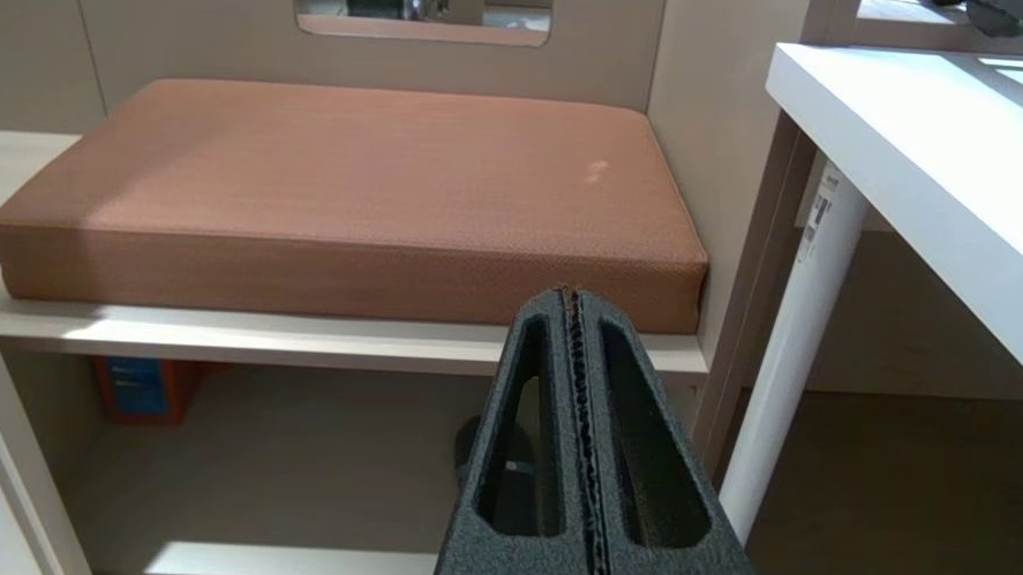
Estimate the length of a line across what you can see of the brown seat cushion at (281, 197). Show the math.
Physical size ≈ 65.3 cm
Opposite edges: (25, 184), (690, 220)
Size in the image = √((690 - 25)² + (220 - 184)²) = 666 px
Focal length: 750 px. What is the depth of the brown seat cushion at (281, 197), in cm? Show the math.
Depth = focal length · physical size / size in the image = 750 · 65.3 / 666 = 73.5 cm
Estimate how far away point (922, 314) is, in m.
1.23
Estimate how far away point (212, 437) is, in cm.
107.0
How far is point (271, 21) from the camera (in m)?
0.99
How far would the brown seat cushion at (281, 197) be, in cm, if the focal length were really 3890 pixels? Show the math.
Depth = focal length · physical size / size in the image = 3890 · 65.3 / 666 = 381.4 cm
